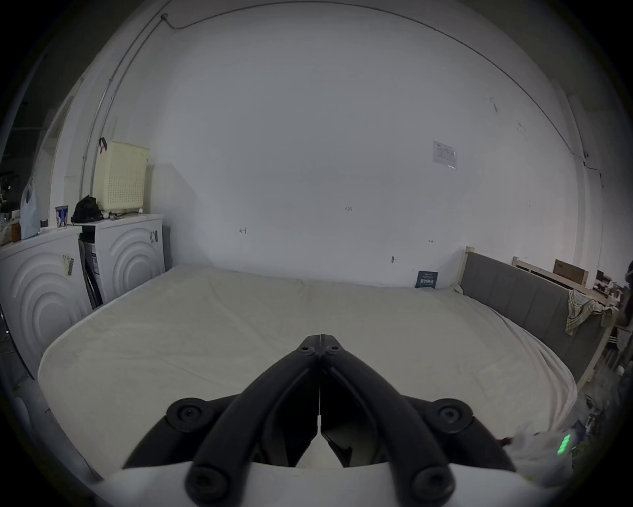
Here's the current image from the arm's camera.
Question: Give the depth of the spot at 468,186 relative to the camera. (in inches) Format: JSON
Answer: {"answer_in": 41.6}

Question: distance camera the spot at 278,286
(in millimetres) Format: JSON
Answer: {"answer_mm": 976}

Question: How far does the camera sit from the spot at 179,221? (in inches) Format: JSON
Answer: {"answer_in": 44.2}

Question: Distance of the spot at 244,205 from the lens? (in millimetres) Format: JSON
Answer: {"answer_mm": 1104}

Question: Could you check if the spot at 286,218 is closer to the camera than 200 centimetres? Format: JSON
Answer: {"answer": true}

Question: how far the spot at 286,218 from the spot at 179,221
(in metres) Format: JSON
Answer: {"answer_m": 0.817}

